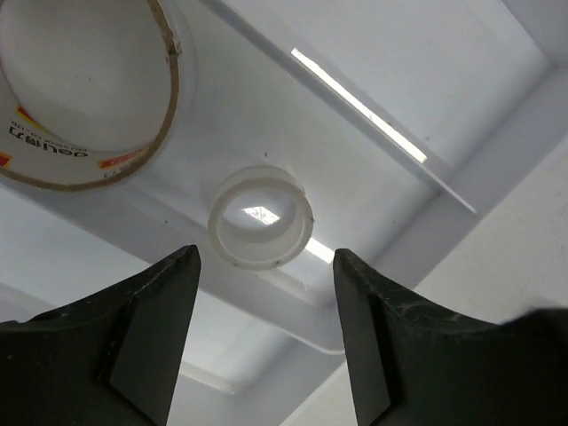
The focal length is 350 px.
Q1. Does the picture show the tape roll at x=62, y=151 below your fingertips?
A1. No.

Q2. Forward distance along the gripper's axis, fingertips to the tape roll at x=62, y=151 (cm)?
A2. 3.5 centimeters.

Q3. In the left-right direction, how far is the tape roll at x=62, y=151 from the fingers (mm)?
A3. 89 millimeters to the left.

